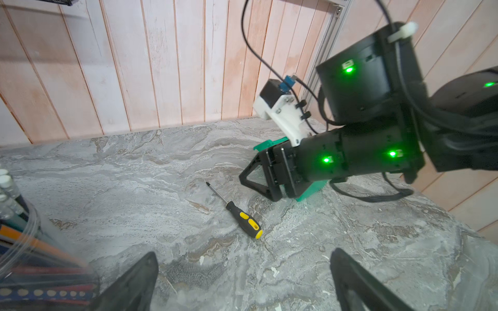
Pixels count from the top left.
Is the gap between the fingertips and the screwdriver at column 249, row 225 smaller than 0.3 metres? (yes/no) Yes
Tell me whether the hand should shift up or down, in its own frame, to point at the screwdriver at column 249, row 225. Down
